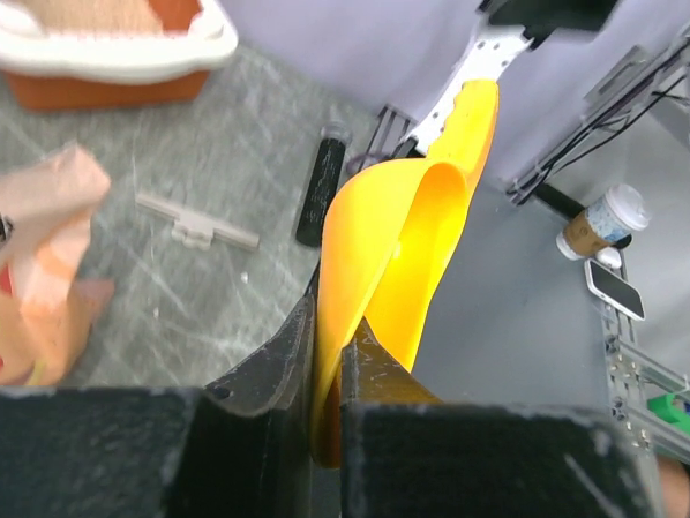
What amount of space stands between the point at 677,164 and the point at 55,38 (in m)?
0.989

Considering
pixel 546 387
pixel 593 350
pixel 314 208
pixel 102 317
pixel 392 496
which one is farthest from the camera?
pixel 593 350

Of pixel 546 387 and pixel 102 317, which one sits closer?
pixel 102 317

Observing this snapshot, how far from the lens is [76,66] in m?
0.462

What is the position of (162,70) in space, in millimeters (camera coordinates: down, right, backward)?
(-214, -208, -513)

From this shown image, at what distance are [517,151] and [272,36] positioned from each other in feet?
1.621

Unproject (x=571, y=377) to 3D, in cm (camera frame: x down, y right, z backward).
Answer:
(18.2, 34.8, -68.3)

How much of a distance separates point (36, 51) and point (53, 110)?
0.356 feet

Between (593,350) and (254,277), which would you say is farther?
(593,350)

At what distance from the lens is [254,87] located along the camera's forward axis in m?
0.722

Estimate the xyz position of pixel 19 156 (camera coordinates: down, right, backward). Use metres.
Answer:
(-0.113, -0.358, -0.497)

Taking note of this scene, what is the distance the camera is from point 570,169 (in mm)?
884

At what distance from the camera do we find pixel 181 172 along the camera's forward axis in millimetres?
577

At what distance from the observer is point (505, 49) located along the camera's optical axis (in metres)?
0.509

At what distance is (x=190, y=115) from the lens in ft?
2.079

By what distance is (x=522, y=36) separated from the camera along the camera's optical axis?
506mm

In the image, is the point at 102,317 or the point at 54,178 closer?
the point at 54,178

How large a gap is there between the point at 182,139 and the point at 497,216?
21.48 inches

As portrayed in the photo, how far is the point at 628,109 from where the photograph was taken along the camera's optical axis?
670mm

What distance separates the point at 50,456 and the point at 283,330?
0.272ft

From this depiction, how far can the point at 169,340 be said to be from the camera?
1.520 ft

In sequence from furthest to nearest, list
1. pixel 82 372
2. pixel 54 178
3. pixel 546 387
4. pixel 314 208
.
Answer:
pixel 546 387 > pixel 314 208 > pixel 82 372 > pixel 54 178

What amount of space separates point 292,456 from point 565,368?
730 mm
